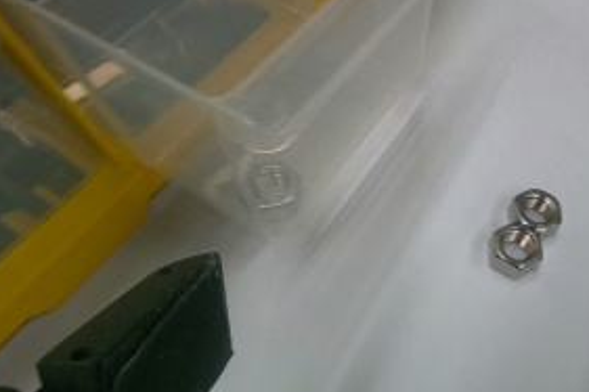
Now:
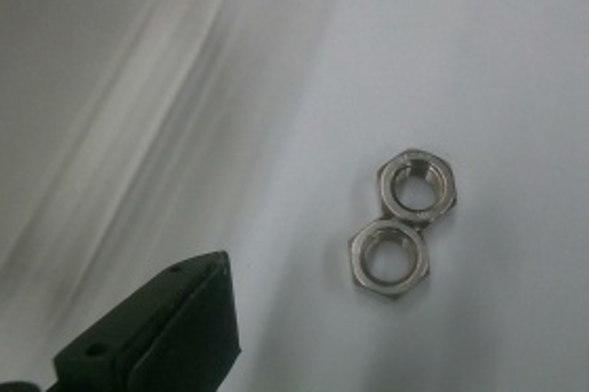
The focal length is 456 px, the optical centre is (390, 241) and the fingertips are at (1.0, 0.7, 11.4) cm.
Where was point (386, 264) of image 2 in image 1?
[514, 250]
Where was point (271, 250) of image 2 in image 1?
[440, 235]
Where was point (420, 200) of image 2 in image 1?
[538, 217]
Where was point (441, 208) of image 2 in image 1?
[551, 224]
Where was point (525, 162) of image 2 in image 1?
out of view
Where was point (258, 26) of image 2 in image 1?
[444, 112]
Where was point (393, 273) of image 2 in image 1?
[518, 255]
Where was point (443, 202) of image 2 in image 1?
[552, 220]
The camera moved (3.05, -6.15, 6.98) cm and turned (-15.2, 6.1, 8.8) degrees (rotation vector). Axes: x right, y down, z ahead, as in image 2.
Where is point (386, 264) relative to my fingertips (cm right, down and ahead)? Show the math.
Match in image 1: (514, 250)
Lens distortion: small
With the camera's turn undone = (514, 250) rotated by (15.2, -6.1, -8.8) degrees = (457, 112)
Disparity in y = 112 - 264 = -152 px
Pixels from centre = 112 - 241 = -129 px
Depth = (focal length * move down - pixels from centre * move ahead) / disparity = (456 * (-6.15) - (-129) * 6.98) / (-152) = (-2804.4 - (-900.42)) / (-152) = -1903.98 / (-152) = 12.5 cm
Right of the camera = (x - centre x) * depth / focal length = (386 - 390) * 12.5 / 456 = -0.1 cm
Down from the camera = (y - centre y) * depth / focal length = (264 - 241) * 12.5 / 456 = 0.6 cm
Offset = (right, down, depth) - fingertips = (-0.1, 0.6, 12.5) - (1.0, 0.7, 11.4) = (-1.1, -0.1, 1.1) cm
Between the fingers? maybe
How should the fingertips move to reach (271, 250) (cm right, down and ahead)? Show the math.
Match in image 1: (440, 235)
Lens distortion: small
With the camera's turn undone = (440, 235) rotated by (15.2, -6.1, -8.8) degrees = (381, 107)
Disparity in y = 107 - 250 = -143 px
Pixels from centre = 107 - 241 = -134 px
Depth = (focal length * move down - pixels from centre * move ahead) / disparity = (456 * (-6.15) - (-134) * 6.98) / (-143) = (-2804.4 - (-935.32)) / (-143) = -1869.08 / (-143) = 13.1 cm
Right of the camera = (x - centre x) * depth / focal length = (271 - 390) * 13.1 / 456 = -3.4 cm
Down from the camera = (y - centre y) * depth / focal length = (250 - 241) * 13.1 / 456 = 0.3 cm
Offset = (right, down, depth) - fingertips = (-3.4, 0.3, 13.1) - (1.0, 0.7, 11.4) = (-4.4, -0.4, 1.7) cm
Between the fingers? no
